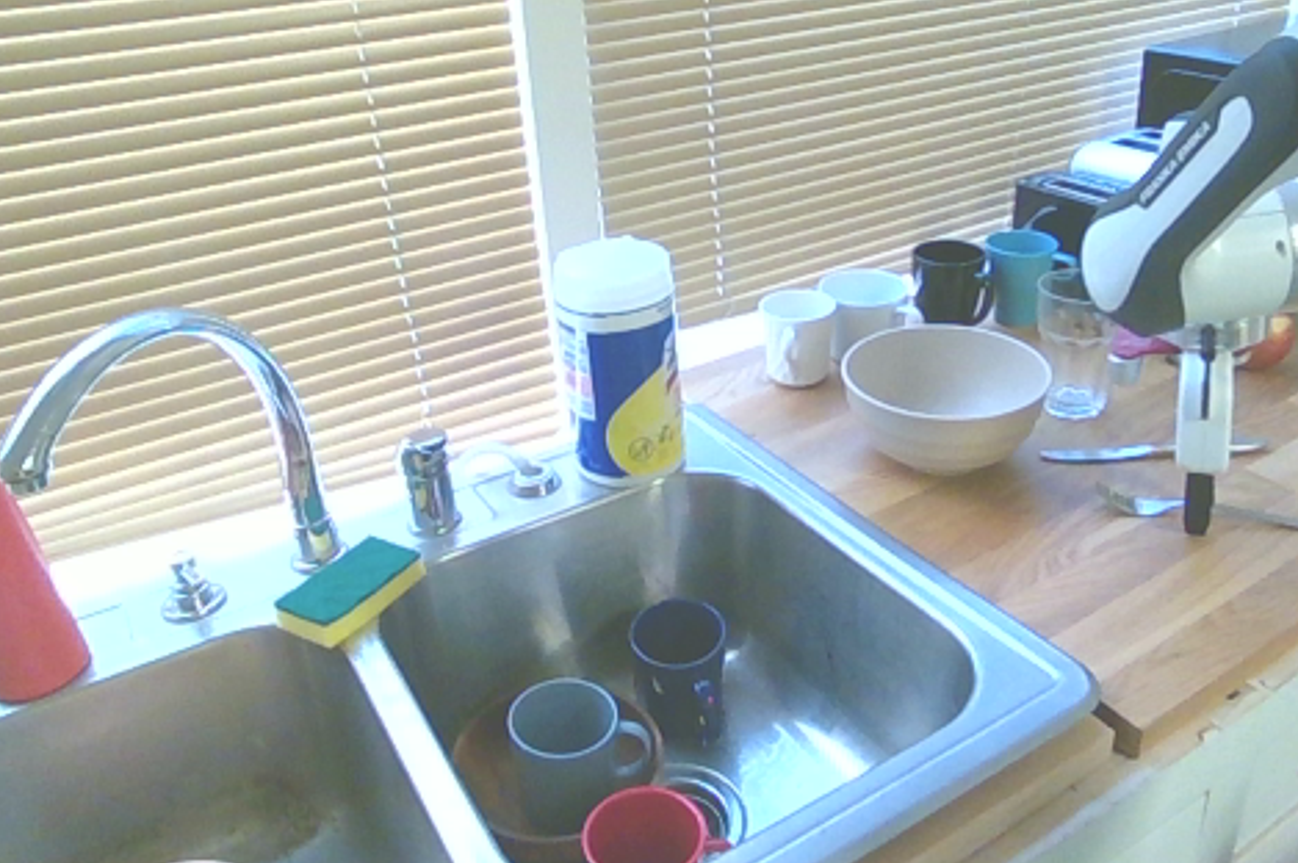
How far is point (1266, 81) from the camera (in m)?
0.57
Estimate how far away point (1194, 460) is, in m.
0.80
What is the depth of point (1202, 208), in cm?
63.1
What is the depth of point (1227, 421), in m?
0.79
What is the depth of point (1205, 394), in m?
0.78
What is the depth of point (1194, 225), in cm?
64.2
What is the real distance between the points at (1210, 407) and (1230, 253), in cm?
14.2
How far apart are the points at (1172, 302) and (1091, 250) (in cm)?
6.3
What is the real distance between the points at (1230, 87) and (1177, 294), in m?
0.15
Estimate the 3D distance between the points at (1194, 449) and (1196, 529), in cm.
13.1
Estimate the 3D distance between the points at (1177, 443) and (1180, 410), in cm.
2.6
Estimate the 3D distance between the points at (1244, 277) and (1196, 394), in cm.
12.2
